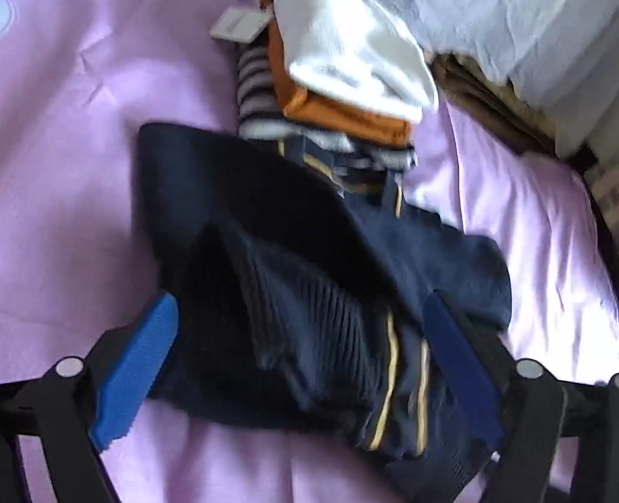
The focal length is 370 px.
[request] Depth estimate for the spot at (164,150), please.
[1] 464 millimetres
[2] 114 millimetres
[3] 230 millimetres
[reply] [3]
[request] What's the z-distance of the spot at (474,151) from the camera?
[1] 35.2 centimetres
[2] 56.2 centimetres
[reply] [2]
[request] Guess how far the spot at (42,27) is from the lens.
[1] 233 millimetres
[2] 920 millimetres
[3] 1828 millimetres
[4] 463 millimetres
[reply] [1]
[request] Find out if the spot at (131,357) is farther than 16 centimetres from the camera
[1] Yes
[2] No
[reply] [2]
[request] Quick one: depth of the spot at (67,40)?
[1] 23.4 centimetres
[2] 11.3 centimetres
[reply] [1]
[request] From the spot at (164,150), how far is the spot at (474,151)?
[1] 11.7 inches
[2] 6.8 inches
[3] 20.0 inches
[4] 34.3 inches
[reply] [3]
